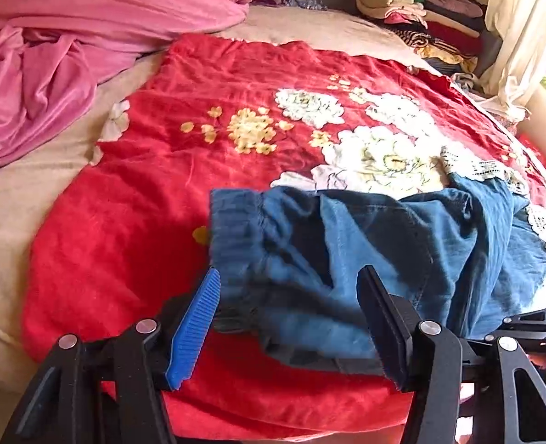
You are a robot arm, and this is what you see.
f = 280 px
Input: For this image, determine the depth of the red flowered blanket located at (177, 195). Round it. Don't guess: give 'not visible' if it isn't shown.
Output: Close to 10 inches.
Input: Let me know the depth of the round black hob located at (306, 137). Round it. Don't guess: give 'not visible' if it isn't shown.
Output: not visible
